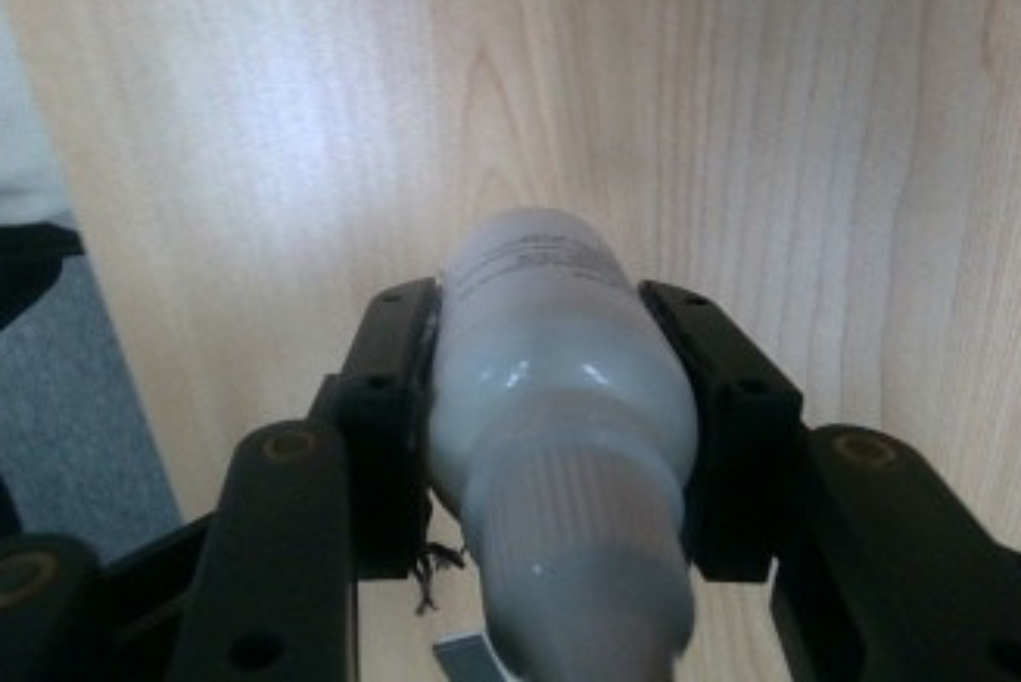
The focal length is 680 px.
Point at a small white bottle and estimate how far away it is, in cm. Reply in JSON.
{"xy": [564, 434], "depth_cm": 6.8}
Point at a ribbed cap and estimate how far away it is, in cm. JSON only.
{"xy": [568, 521], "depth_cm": 6.0}
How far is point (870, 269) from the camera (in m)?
0.19
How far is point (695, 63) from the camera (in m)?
0.17
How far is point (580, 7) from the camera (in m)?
0.17
